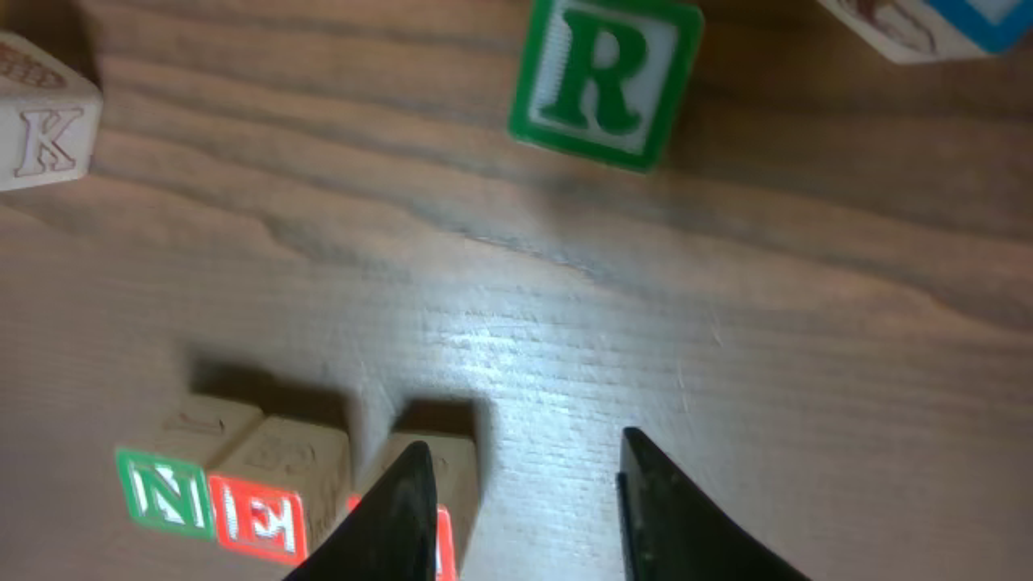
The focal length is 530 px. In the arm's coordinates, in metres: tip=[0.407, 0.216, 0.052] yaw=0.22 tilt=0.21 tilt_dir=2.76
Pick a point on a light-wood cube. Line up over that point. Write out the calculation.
Light-wood cube: at (52, 102)
Where the gripper would land: (549, 347)
Gap right in the picture ~ -0.129 m
Gap up in the picture ~ 0.067 m
Picture right, in the arm's axes = (cos(yaw), sin(yaw)) = (cos(0.22), sin(0.22)) = (0.976, 0.218)
Picture up, in the arm's axes = (-sin(yaw), cos(yaw)) = (-0.218, 0.976)
Move = gap right * picture right + gap up * picture up = -0.129 * (0.976, 0.218) + 0.067 * (-0.218, 0.976) = (-0.141, 0.037) m
New position = tip + move = (0.407, 0.216) + (-0.141, 0.037) = (0.266, 0.253) m
Distance to move = sqrt((-0.141)**2 + 0.037**2) = 0.146 m
Lined up already (within 0.02 m)? 0.146 >= 0.02, so no
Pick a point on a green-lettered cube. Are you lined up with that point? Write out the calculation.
Green-lettered cube: at (610, 47)
Where the gripper would land: (549, 347)
Gap right in the picture ~ 0.014 m
Gap up in the picture ~ 0.075 m
Picture right, in the arm's axes = (cos(yaw), sin(yaw)) = (cos(0.22), sin(0.22)) = (0.976, 0.218)
Picture up, in the arm's axes = (-sin(yaw), cos(yaw)) = (-0.218, 0.976)
Move = gap right * picture right + gap up * picture up = 0.014 * (0.976, 0.218) + 0.075 * (-0.218, 0.976) = (-0.003, 0.076) m
New position = tip + move = (0.407, 0.216) + (-0.003, 0.076) = (0.404, 0.292) m
Distance to move = sqrt((-0.003)**2 + 0.076**2) = 0.076 m
Lined up (within 0.02 m)? 0.076 >= 0.02, so no
